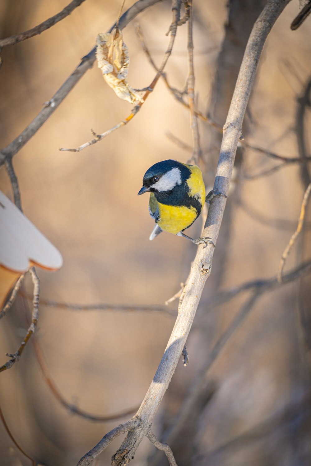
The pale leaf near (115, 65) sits 8.9 in from the camera.
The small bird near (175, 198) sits 9.8 in from the camera.
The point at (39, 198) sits 13.3 in from the camera.
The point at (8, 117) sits 12.5 in from the camera.
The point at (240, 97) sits 9.2 in from the camera.
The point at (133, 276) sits 14.6 in from the camera.
